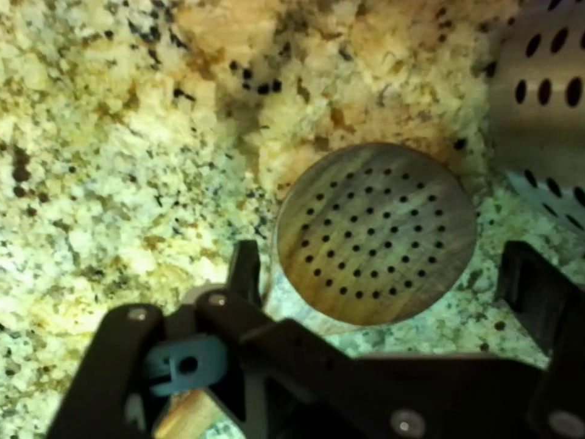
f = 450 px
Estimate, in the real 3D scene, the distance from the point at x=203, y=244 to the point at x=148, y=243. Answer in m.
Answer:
About 0.024m, straight-line.
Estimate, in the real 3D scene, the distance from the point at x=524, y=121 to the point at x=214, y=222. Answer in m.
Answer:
About 0.129m, straight-line.
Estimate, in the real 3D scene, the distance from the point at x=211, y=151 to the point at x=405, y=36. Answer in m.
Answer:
About 0.091m, straight-line.
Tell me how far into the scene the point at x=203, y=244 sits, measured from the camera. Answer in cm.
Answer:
It's about 20.1cm away.
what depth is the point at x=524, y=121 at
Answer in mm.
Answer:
The depth is 160mm.
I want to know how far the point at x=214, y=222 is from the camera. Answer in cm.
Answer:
Approximately 19.8cm.
